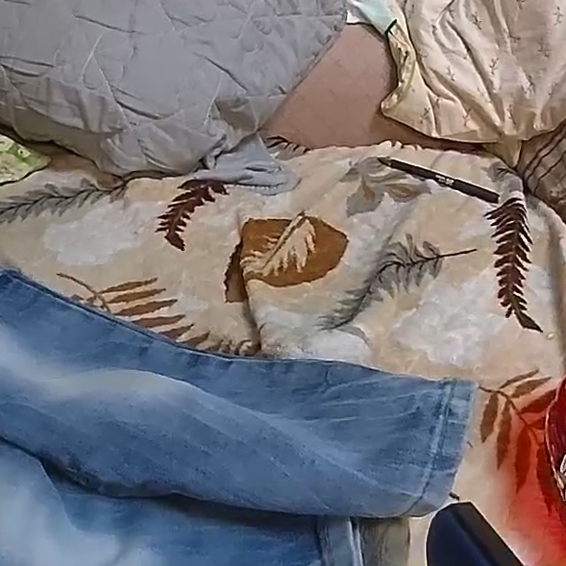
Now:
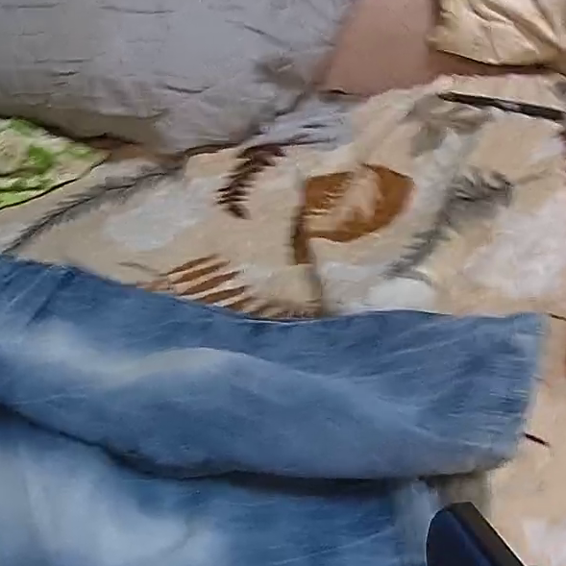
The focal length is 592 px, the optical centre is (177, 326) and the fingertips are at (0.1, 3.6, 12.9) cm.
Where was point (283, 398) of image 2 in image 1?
[229, 431]
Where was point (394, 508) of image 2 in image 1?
[323, 544]
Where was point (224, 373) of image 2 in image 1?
[172, 400]
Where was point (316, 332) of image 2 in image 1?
[256, 372]
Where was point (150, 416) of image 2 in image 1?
[97, 433]
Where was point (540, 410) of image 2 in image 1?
[461, 469]
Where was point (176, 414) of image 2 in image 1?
[123, 434]
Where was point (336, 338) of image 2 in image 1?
[278, 380]
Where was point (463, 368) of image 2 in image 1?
[402, 423]
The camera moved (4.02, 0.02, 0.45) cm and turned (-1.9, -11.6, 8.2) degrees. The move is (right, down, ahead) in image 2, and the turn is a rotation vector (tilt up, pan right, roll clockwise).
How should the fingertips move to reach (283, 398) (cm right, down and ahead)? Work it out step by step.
Same point in image 1: (229, 431)
Lens distortion: small
Corrected for the turn = (229, 431) rotated by (1.9, 11.6, -8.2) degrees = (367, 397)
Shift in x = 367 − 283 = 84 px
Pixels from centre = 367 − 177 = 190 px
Depth = (focal length × move right − pixels from centre × move ahead) / shift = (592 × 4.02 − 190 × 0.45) / 84 = (2379.84 − 85.5) / 84 = 2294.34 / 84 = 27.3 cm
Right of the camera = (x − centre x) × depth / focal length = (283 − 177) × 27.3 / 592 = 4.9 cm
Down from the camera = (y − centre y) × depth / focal length = (398 − 326) × 27.3 / 592 = 3.3 cm
From the fingertips = (right, down, depth) − fingertips = (4.9, 3.3, 27.3) − (0.1, 3.6, 12.9) = (4.8, -0.3, 14.4) cm
Is that point where the fingertips would close? no
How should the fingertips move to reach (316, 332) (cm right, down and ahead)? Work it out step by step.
Same point in image 1: (256, 372)
Lens distortion: small
Corrected for the turn = (256, 372) rotated by (1.9, 11.6, -8.2) degrees = (387, 333)
Shift in x = 387 − 316 = 71 px
Pixels from centre = 387 − 177 = 210 px
Depth = (focal length × move right − pixels from centre × move ahead) / shift = (592 × 4.02 − 210 × 0.45) / 71 = (2379.84 − 94.5) / 71 = 2285.34 / 71 = 32.2 cm
Right of the camera ≈ 7.8 cm
Down from the camera ≈ 0.3 cm
From the fingertips = (right, down, depth) − fingertips = (7.8, 0.3, 32.2) − (0.1, 3.6, 12.9) = (7.7, -3.3, 19.3) cm
Is that point where the fingertips would close? no
